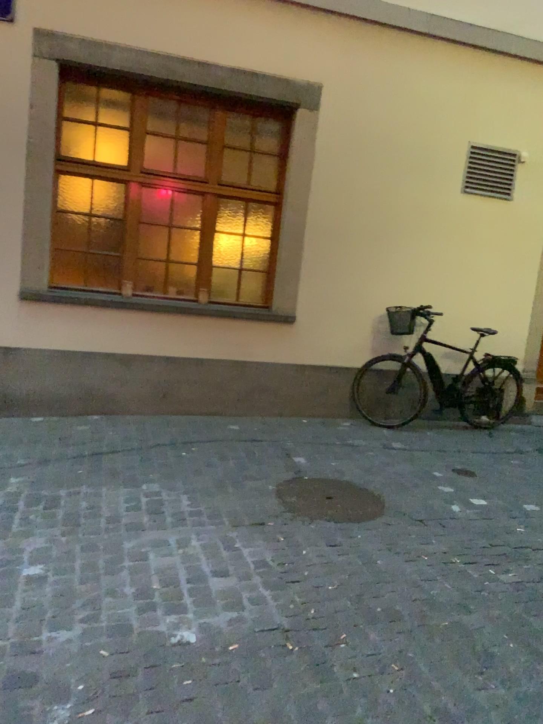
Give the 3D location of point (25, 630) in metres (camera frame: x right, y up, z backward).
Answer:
(-0.92, -1.04, -2.27)

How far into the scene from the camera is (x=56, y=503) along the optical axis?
348cm

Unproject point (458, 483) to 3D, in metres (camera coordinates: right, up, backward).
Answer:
(1.37, -0.94, -4.38)

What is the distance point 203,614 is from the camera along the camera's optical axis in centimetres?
246

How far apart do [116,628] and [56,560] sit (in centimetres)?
66

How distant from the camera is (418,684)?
2100 millimetres

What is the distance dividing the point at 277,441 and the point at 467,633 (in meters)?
2.67

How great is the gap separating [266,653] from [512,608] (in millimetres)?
1172

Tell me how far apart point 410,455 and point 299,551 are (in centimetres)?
211

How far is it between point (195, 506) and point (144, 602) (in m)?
1.10

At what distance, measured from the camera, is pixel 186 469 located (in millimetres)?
4195

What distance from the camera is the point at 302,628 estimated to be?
2.40 meters

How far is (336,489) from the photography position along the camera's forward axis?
4.07 metres

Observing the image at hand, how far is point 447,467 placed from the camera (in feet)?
15.6

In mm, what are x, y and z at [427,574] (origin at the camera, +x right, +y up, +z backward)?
(764, -1074, -2941)

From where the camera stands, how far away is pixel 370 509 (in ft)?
12.3

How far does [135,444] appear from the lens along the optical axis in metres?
4.60
